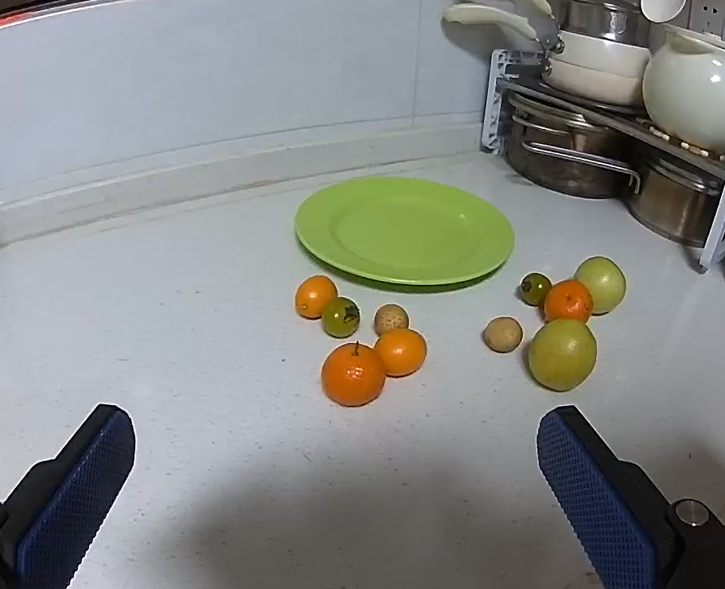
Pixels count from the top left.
Operator: Depth reading at the bare green plate near (404, 231)?
Robot: About 0.498 metres.
Operator: Identify whichever of point (460, 356) and point (159, 427) lies farther from the camera.
Robot: Point (460, 356).
Operator: I need to know which is nearer the camera, point (399, 262) or point (561, 195).
Robot: Point (399, 262).
Operator: Less than 0.2 metres from the camera: is that where point (245, 359) is?
Robot: No.
Operator: Figure out whether point (209, 464) or point (165, 272) is nearer the camera.
Robot: Point (209, 464).
Operator: Distance of the bare green plate near (404, 231) relative to point (460, 356)?
Robot: About 0.183 metres.
Operator: Judging from the image, how far is point (245, 359) from point (209, 464)?
Robot: About 0.093 metres.
